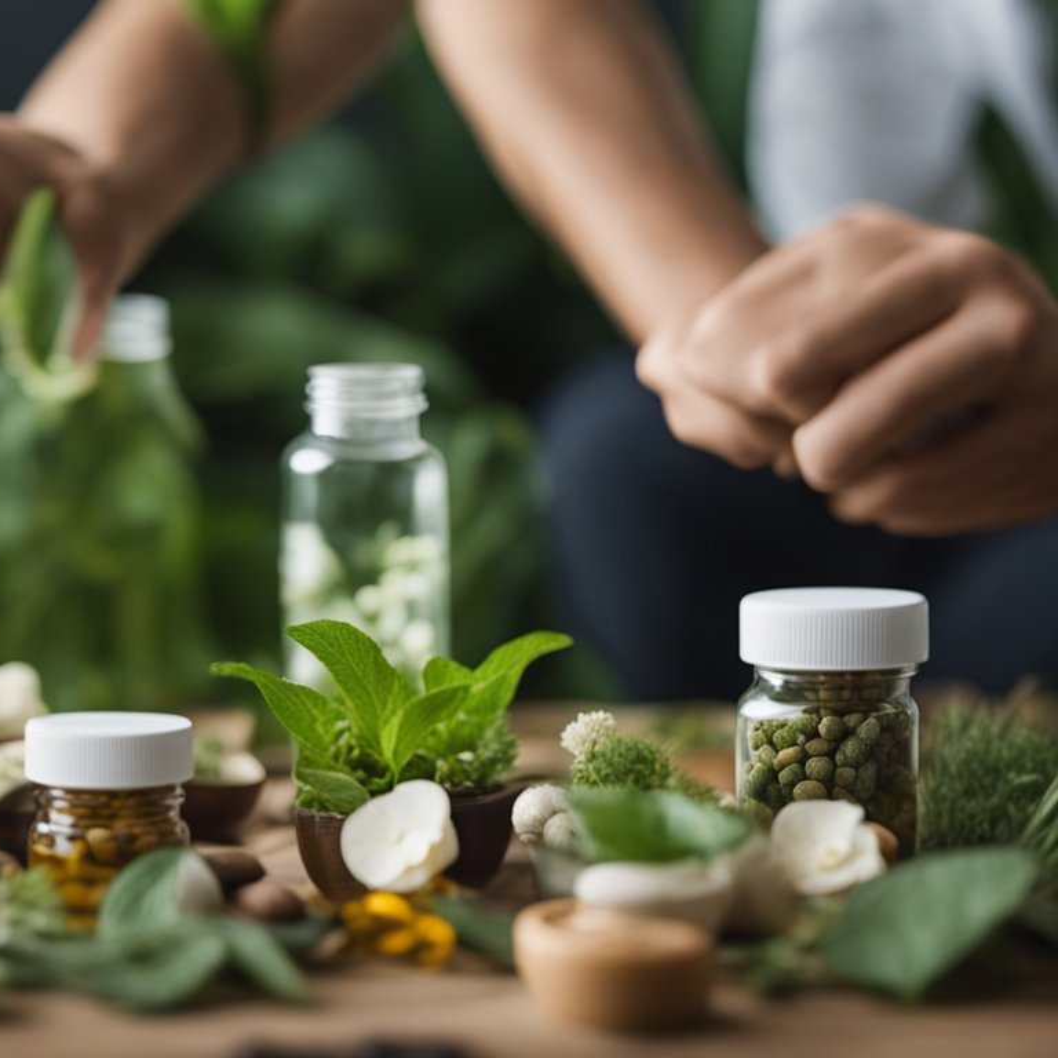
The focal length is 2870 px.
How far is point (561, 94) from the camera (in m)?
1.046
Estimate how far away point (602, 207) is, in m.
1.020
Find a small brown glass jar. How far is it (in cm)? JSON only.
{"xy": [104, 798], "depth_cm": 73.2}
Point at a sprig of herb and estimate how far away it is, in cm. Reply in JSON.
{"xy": [396, 718], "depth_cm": 76.2}
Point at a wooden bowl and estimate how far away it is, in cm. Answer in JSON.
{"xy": [466, 821], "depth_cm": 75.6}
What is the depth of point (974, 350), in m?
0.847
